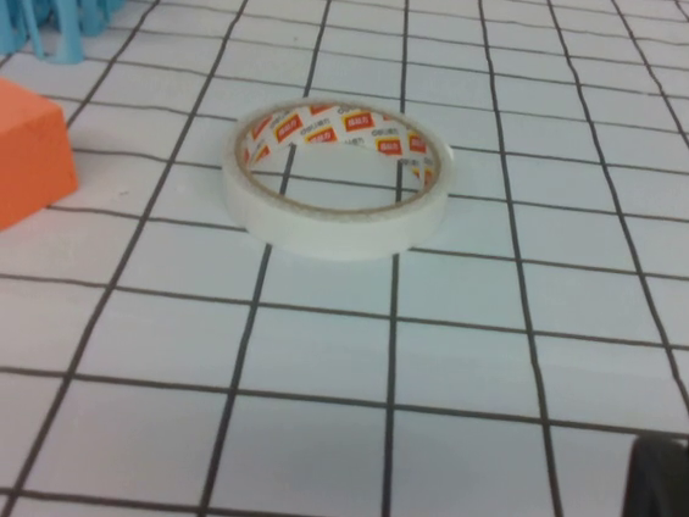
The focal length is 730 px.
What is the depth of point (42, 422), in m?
0.210
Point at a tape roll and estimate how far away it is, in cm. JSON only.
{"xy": [338, 177], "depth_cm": 31.7}
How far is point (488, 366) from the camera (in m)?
0.249
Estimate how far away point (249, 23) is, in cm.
42.0
